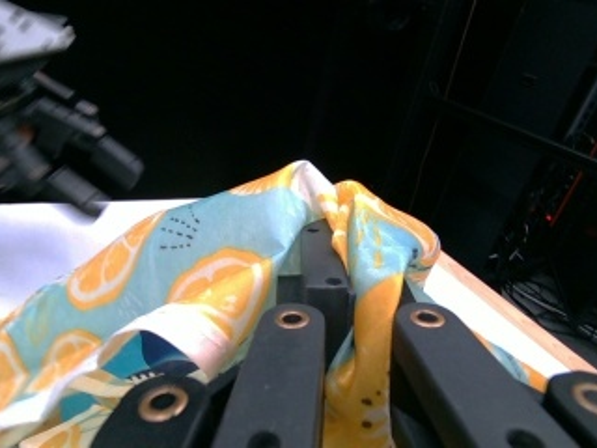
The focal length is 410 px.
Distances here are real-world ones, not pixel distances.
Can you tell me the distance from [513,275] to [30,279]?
184.5cm

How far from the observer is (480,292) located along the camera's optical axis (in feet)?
1.67

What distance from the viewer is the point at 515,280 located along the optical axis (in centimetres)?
177.1

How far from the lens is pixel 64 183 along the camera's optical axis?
0.933 ft

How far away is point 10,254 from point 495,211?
1499mm

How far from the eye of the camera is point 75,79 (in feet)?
3.21

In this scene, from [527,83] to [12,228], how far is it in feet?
4.84

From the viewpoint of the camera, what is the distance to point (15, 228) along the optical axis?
409mm

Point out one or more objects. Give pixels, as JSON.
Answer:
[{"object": "fabric", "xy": [187, 271]}]

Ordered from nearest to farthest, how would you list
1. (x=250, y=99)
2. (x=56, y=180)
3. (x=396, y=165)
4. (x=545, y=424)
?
(x=545, y=424)
(x=56, y=180)
(x=250, y=99)
(x=396, y=165)

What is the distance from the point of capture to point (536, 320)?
1.58 m

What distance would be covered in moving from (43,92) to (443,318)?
343mm

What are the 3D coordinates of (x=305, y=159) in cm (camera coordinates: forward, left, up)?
(141.7, -2.3, 22.4)

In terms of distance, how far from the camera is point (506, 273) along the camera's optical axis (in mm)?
1714

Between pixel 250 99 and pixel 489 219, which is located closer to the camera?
pixel 250 99

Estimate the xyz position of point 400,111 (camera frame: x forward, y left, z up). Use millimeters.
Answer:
(1413, -355, 394)

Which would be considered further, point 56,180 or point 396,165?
point 396,165

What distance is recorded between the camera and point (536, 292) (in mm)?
1756
